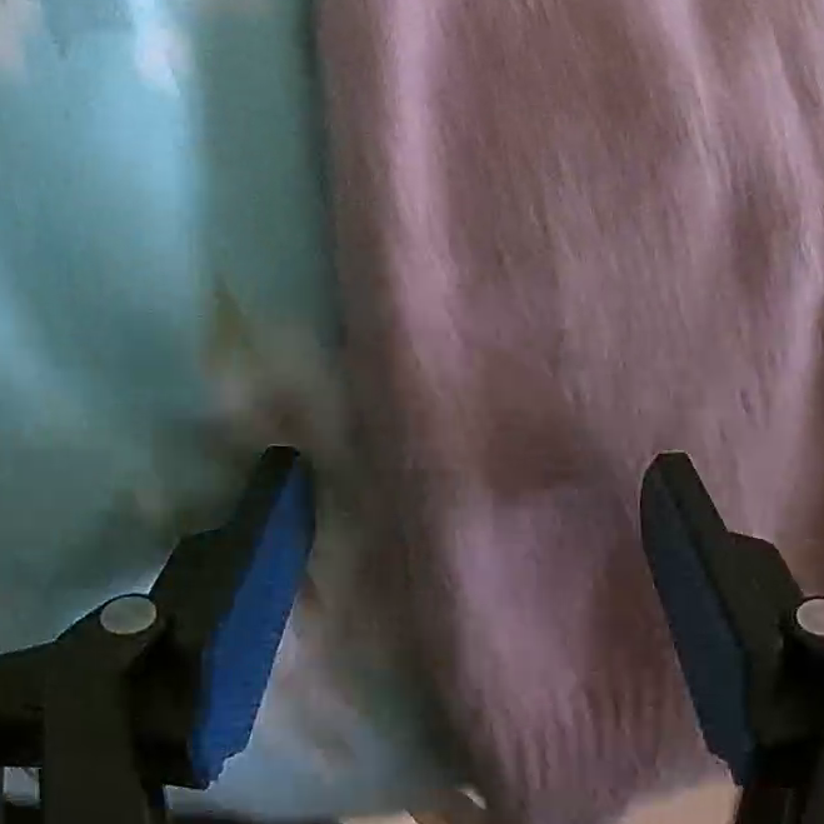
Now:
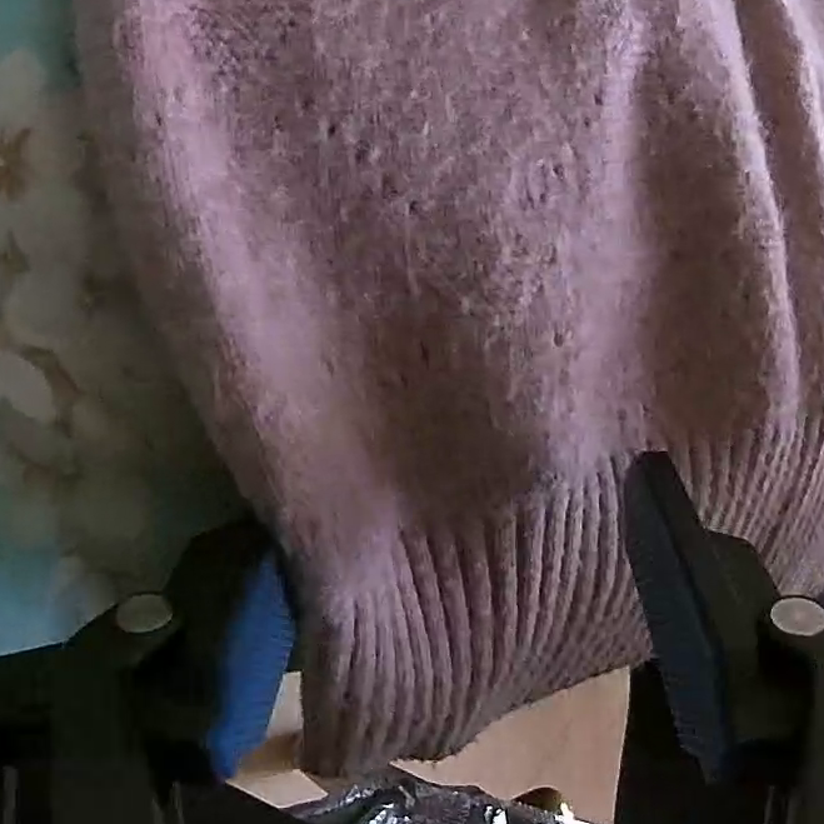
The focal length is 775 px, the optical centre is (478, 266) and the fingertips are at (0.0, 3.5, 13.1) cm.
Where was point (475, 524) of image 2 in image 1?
[647, 668]
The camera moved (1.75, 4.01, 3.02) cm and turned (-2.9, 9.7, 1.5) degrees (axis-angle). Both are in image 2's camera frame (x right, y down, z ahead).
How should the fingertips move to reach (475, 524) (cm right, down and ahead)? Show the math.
In image 1: (647, 668)
Lens distortion: too large to triangulate
Depth by eye ≈ 12.2 cm
Right of the camera = (x - centre x) · depth / focal length = (475 - 478) · 12.2 / 775 = 0.0 cm
Down from the camera = (y - centre y) · depth / focal length = (524 - 266) · 12.2 / 775 = 4.1 cm
From the fingertips = (right, down, depth) - fingertips = (0.0, 4.1, 12.2) - (0.0, 3.5, 13.1) = (0.0, 0.6, -0.9) cm
Is that point where the fingertips would close? yes
